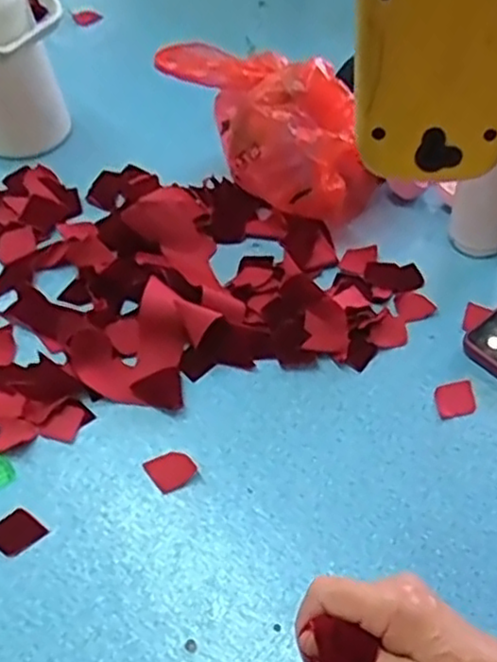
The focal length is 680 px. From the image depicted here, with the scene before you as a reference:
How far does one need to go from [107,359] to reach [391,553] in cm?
30.4

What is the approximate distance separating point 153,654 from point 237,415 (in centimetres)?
20.6

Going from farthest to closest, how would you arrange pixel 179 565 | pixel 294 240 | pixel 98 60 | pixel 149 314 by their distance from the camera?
pixel 98 60 → pixel 294 240 → pixel 149 314 → pixel 179 565

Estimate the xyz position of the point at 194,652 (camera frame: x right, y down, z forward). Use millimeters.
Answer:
(-38, 219, 443)

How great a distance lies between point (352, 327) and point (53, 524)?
0.297 meters

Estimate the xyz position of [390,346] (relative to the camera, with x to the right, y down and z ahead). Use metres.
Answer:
(0.128, 0.015, 0.606)

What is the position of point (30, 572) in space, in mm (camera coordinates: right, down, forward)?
(-157, 178, 501)

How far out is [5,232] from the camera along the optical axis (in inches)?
29.65

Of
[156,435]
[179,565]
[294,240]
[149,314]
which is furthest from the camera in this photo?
[294,240]

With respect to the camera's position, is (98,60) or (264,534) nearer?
(264,534)

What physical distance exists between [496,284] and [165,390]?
326mm

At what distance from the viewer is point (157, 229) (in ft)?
2.290

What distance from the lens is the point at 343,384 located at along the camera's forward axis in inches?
23.08

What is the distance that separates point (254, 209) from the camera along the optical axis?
74.2 cm

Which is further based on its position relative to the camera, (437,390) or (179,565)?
(437,390)

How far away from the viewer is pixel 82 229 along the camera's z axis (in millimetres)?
750

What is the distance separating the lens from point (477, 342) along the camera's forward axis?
58.2cm

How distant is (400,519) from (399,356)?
0.163 m

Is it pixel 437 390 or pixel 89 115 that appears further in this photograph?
pixel 89 115

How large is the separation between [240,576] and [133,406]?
0.183m

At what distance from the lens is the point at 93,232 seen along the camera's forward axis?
2.416ft

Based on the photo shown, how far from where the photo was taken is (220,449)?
553 millimetres

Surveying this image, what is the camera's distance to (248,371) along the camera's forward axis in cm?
61.0
